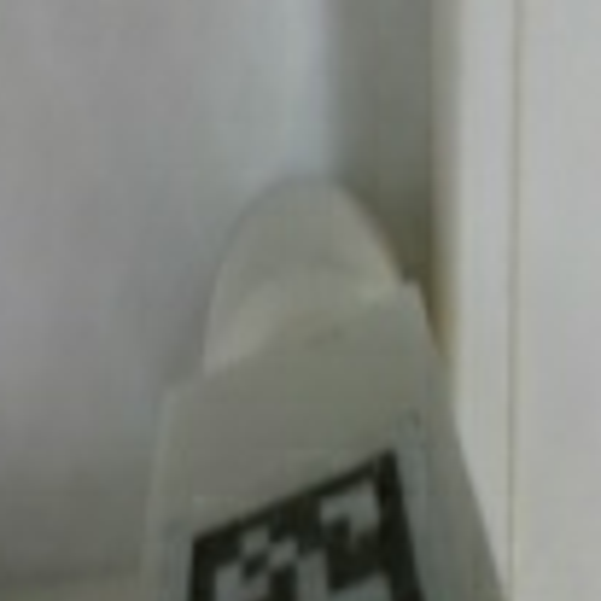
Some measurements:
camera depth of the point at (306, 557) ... 8 cm
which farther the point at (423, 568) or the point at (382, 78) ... The point at (382, 78)
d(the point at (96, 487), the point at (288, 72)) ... 5 cm
